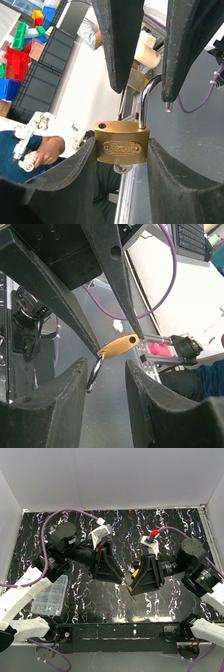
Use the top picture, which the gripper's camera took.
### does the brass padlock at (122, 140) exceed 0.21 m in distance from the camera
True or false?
false

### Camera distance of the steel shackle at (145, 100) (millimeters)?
~127 mm

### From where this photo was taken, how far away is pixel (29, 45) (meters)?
~2.406 m

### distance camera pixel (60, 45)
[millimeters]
~2528 mm

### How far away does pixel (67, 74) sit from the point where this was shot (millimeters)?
~2476 mm

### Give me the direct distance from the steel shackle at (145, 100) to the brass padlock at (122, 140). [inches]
~1.3 in

